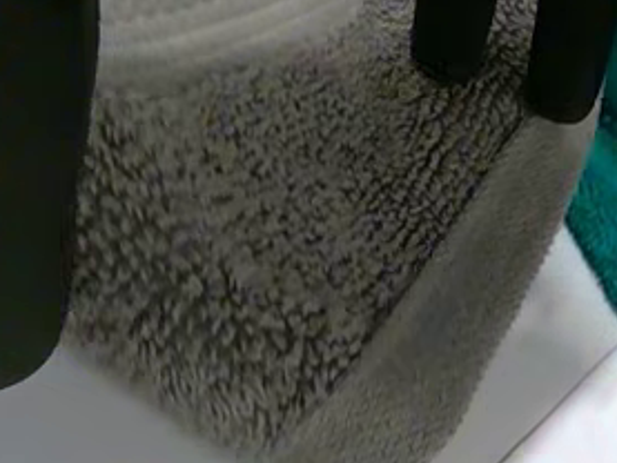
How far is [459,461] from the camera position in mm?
149

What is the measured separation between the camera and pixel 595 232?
21.6 centimetres

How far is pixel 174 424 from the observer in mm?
125

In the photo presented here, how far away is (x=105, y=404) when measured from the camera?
12.2 cm
